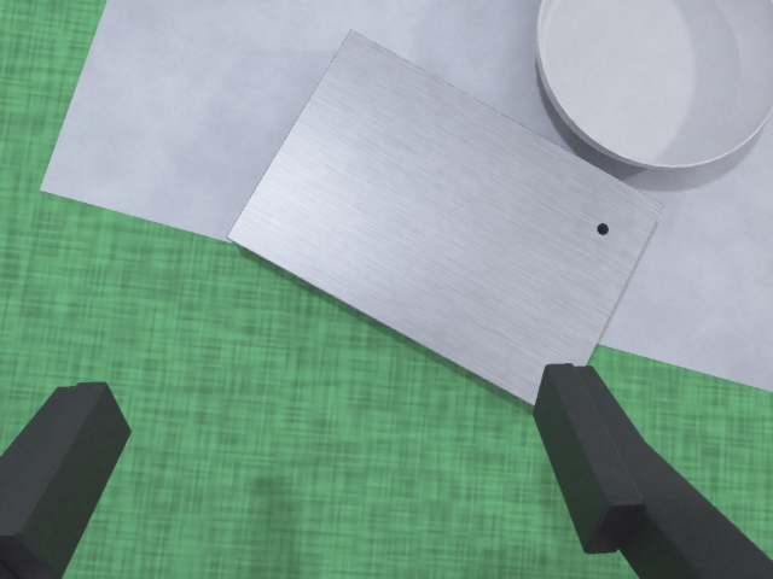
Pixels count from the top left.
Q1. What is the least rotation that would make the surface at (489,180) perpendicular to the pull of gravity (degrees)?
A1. 0°

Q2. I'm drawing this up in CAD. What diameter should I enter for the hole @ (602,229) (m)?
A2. 0.006 m

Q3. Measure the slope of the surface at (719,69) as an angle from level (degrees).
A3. 0°

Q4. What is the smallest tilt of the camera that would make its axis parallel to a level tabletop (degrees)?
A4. 84°

